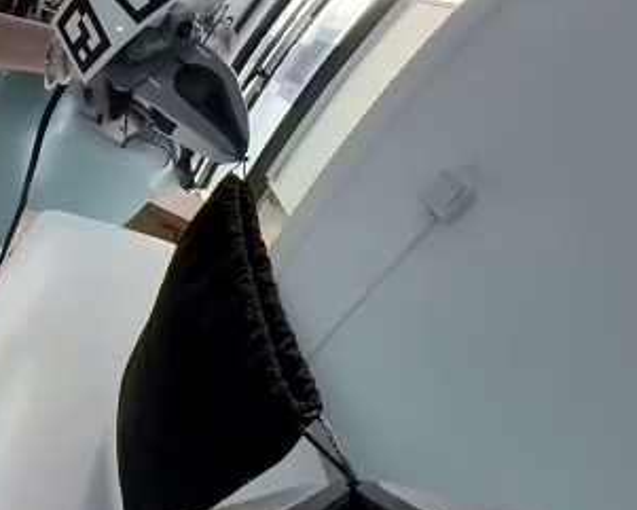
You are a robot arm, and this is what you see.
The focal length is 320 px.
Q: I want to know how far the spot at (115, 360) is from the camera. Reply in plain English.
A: The z-distance from the camera to the spot at (115, 360) is 47.6 centimeters.
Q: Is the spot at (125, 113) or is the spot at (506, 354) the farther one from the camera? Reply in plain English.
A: Ranking the spot at (125, 113) and the spot at (506, 354) by depth, the farther comes out as the spot at (506, 354).
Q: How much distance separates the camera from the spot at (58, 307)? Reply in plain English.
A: The range from the camera to the spot at (58, 307) is 48.3 centimeters.
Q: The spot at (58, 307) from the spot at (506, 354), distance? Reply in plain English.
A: Taking depth into account, the spot at (58, 307) and the spot at (506, 354) are 79.0 centimeters apart.
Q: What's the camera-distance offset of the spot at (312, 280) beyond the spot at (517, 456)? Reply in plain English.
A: Relative to the spot at (517, 456), the spot at (312, 280) is further back by 48.7 centimeters.
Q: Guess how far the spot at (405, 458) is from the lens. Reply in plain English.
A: From where the picture was taken, the spot at (405, 458) is about 52.9 centimeters away.
